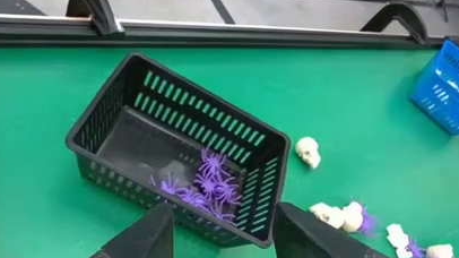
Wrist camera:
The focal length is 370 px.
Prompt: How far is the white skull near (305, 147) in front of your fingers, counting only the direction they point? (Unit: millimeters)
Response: 272 mm

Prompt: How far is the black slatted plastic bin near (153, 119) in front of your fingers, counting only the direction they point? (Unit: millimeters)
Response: 234 mm

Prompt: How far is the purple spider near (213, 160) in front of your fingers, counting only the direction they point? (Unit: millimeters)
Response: 220 mm

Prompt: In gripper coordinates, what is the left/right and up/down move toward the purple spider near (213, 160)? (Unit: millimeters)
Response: right 10 mm and down 62 mm

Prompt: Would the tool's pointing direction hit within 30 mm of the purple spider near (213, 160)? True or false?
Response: false

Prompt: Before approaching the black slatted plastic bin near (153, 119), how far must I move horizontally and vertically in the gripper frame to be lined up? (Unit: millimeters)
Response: left 45 mm and down 27 mm

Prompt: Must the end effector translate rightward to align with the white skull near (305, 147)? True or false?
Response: true

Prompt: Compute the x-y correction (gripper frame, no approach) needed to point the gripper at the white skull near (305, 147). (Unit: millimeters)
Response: right 111 mm and down 67 mm

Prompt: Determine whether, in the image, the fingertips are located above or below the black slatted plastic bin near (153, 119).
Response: below

